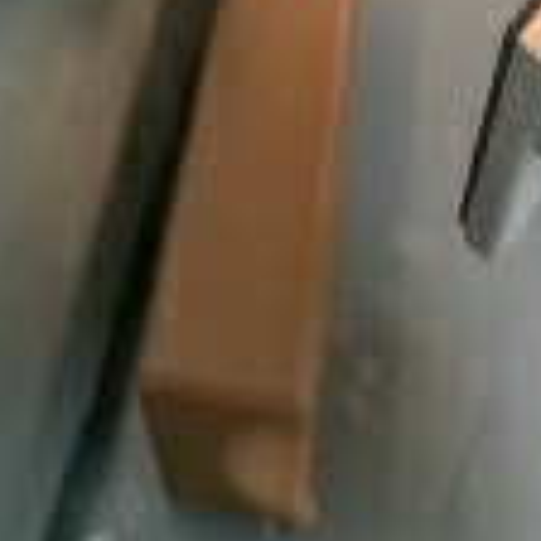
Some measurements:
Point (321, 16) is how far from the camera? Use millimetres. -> About 152 mm
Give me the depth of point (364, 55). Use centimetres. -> About 21.1 cm
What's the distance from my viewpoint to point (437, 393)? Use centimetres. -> About 17.2 cm
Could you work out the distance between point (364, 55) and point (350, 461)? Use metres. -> About 0.089 m
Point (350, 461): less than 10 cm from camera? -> Nope
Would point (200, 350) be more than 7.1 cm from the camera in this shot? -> Yep
